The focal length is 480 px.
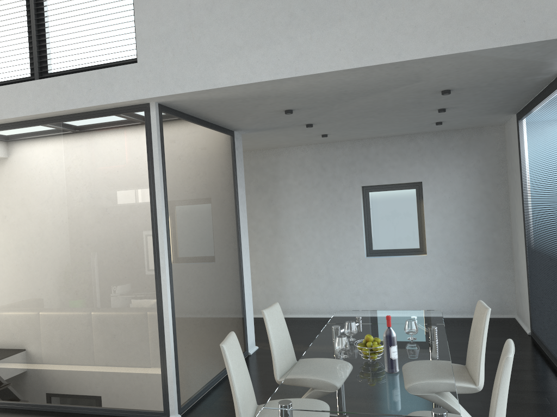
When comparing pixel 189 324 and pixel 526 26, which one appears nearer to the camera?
pixel 526 26

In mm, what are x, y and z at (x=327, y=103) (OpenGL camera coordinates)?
(470, 999, -4603)

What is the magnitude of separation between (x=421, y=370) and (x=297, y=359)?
9.50ft

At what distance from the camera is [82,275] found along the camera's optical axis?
4323 millimetres

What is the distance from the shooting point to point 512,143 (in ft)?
20.4

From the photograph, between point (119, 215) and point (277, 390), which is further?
point (119, 215)

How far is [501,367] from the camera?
7.49ft

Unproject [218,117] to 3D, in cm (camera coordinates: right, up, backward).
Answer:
(-61, 93, -489)

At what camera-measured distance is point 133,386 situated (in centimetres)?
419

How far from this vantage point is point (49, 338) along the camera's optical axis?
4.44 metres

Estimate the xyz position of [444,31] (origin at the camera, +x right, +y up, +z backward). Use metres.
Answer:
(1.12, 1.21, -3.28)

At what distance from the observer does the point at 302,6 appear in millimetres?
3552

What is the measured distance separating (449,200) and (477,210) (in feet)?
1.35

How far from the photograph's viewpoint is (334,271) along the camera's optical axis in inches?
294

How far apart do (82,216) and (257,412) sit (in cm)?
240

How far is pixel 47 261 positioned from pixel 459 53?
12.7ft

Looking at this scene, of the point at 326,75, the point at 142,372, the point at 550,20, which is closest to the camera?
the point at 550,20

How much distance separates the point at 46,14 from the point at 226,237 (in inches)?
109

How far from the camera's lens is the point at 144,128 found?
412 centimetres

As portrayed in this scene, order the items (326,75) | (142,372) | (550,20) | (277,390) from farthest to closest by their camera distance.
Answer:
1. (142,372)
2. (326,75)
3. (550,20)
4. (277,390)

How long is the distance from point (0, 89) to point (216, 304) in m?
2.87

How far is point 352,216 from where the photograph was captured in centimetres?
737

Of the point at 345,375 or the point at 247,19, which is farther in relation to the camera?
the point at 247,19
